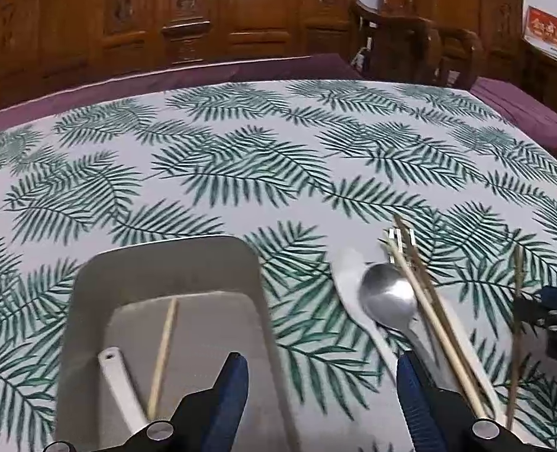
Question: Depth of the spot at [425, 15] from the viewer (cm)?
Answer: It's 117.5 cm away.

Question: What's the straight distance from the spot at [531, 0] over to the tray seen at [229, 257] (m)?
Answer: roughly 1.838 m

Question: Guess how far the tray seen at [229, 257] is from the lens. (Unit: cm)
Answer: Close to 24.4 cm.

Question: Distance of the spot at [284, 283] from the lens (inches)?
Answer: I'd estimate 10.9 in.

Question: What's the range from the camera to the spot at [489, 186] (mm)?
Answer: Somewhere near 398 mm.

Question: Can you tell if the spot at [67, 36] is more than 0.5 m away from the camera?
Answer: Yes.

